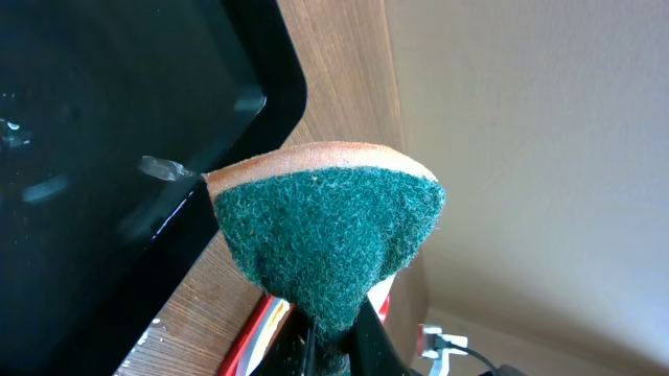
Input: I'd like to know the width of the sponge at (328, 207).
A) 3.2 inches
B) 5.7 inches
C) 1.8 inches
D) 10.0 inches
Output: C
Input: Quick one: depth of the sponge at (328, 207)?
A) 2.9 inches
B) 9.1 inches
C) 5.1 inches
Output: A
